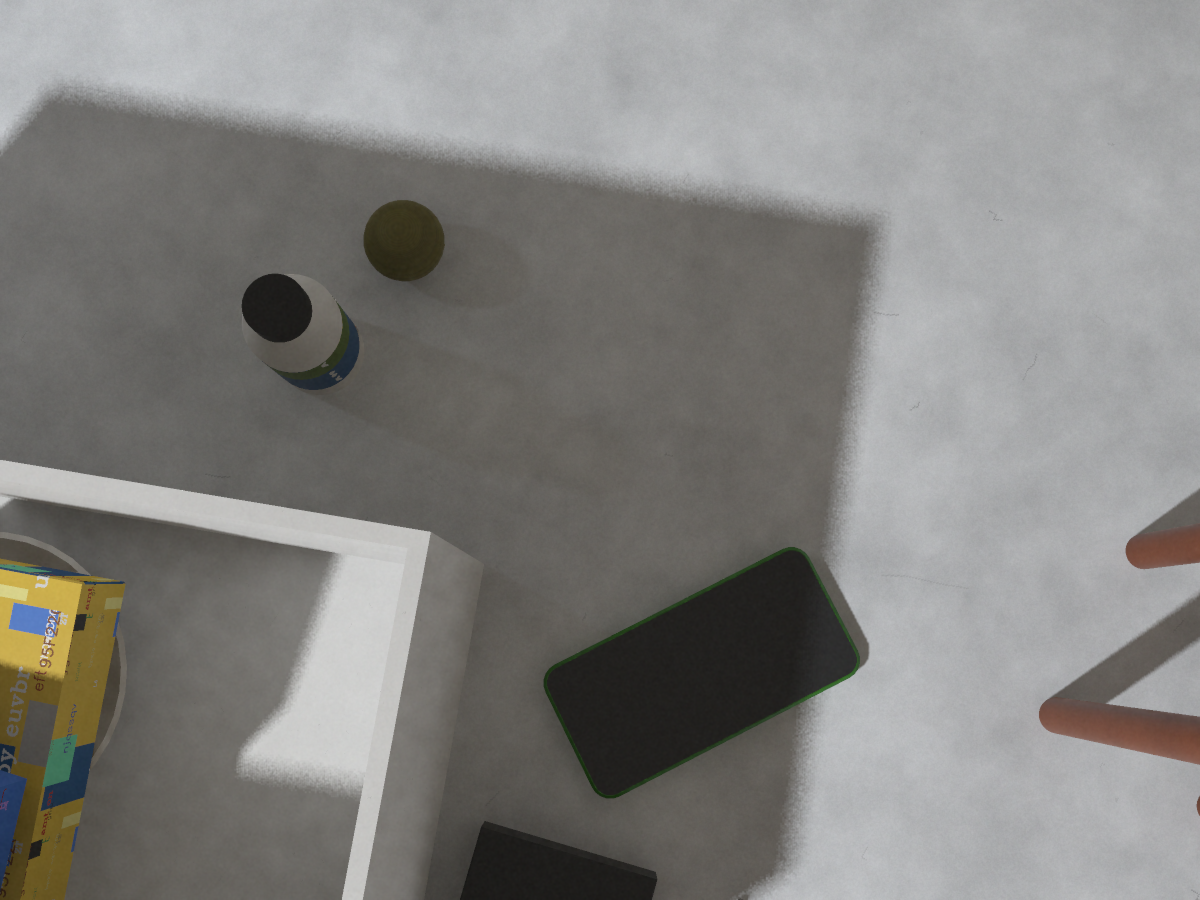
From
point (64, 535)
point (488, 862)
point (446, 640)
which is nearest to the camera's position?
point (446, 640)

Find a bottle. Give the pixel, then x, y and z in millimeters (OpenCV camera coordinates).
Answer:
(301,333), at (-141, -55, 621)

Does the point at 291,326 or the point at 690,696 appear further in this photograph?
the point at 690,696

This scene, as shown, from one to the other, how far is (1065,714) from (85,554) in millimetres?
508

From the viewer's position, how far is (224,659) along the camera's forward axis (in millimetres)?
687

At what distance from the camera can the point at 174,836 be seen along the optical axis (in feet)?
2.214

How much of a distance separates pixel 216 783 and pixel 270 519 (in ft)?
0.849

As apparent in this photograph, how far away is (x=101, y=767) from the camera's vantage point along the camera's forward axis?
2.229 feet

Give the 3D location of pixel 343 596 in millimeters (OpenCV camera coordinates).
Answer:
(-135, 77, 692)

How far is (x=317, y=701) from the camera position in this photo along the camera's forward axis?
0.684 m

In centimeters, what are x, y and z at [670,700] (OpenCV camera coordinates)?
(3.6, 12.9, 67.9)

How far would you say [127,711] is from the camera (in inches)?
26.91

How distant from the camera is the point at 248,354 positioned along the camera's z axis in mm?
713

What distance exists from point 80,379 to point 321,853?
0.929ft

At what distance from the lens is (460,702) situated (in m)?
0.687

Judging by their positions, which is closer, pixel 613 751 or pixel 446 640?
pixel 446 640

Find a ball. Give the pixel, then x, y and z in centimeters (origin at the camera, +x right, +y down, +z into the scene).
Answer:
[404, 240], at (-10.1, -10.8, 67.8)

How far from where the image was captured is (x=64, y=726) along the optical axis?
23.34 inches

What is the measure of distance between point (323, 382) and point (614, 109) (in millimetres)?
222
